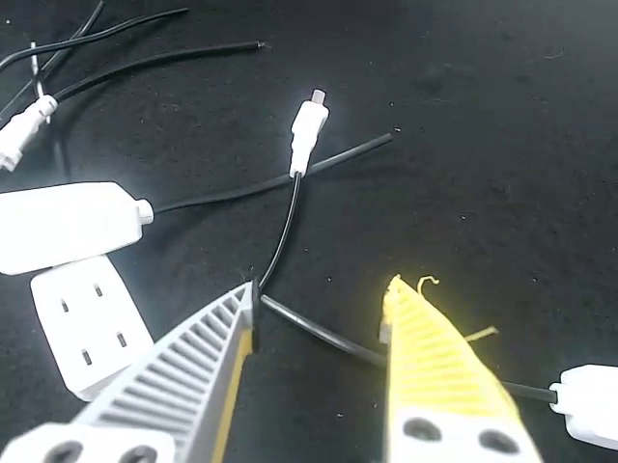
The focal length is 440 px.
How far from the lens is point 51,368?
0.164m

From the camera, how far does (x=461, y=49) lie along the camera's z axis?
31.2 centimetres

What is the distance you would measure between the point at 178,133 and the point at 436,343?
0.578 ft

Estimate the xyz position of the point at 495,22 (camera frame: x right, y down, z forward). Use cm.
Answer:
(15.2, -15.6, 33.8)

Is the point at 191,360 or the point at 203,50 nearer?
the point at 191,360

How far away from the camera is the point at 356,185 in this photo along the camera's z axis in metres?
0.233

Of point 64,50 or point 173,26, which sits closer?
point 64,50

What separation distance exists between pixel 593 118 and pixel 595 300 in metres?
0.144

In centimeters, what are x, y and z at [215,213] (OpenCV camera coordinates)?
(-3.9, -0.6, 20.9)

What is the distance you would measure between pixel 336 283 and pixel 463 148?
0.406 ft

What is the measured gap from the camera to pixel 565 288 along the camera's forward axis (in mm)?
220

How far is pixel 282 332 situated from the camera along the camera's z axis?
18.5 cm

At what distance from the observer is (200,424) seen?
0.080 metres

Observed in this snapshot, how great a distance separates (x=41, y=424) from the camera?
0.154 m

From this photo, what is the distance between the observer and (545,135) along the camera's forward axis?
0.279m

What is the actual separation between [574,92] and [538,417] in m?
0.234

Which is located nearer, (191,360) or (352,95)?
(191,360)
